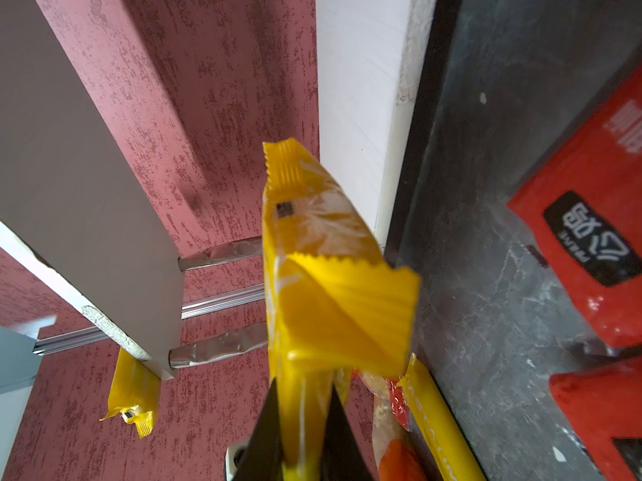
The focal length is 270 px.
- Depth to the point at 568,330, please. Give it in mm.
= 181
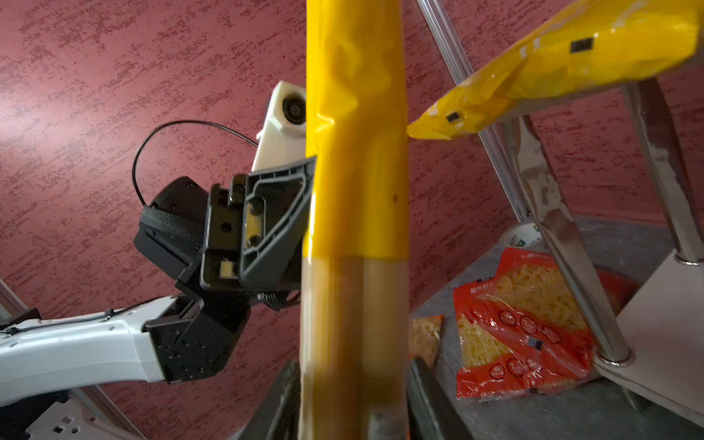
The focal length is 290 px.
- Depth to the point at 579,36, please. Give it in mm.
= 131
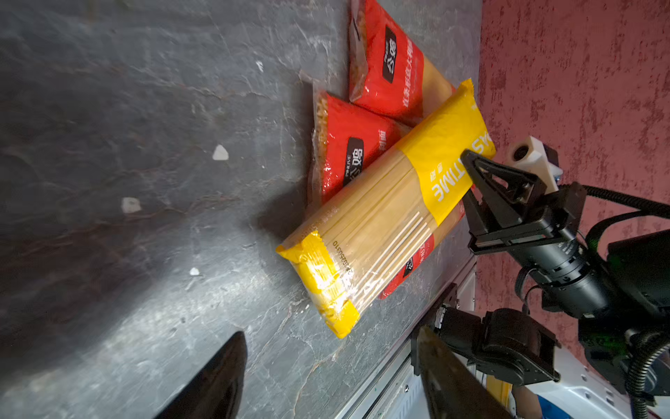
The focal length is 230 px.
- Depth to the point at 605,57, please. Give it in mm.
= 451
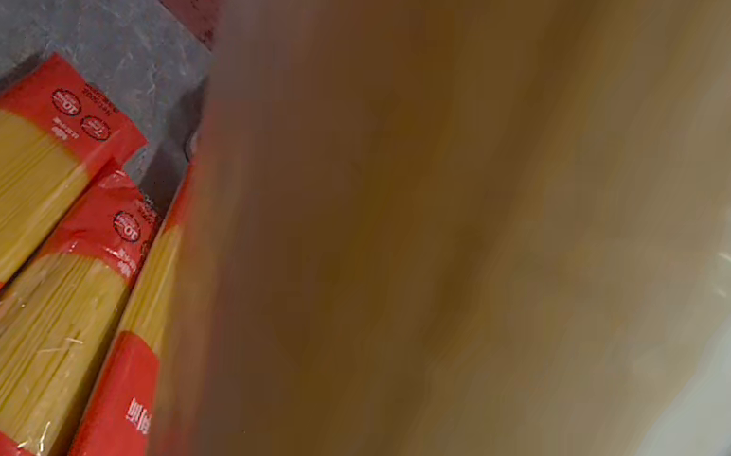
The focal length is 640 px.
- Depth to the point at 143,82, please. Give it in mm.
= 513
